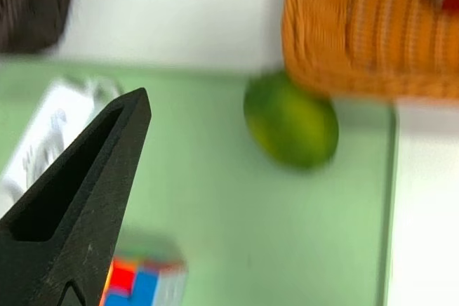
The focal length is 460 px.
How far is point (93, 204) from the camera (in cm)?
8.2
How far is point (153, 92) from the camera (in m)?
0.411
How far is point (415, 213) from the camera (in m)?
0.354
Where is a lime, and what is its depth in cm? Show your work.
Location: (290, 119)
Opposite edges: (245, 93), (336, 151)
Size in pixels = √((336 − 245)² + (151 − 93)²) = 108 px
True size ≈ 7.9 cm
Distance from the camera = focal length × true size ÷ size in pixels = 460 × 7.9 ÷ 108 = 33.6 cm
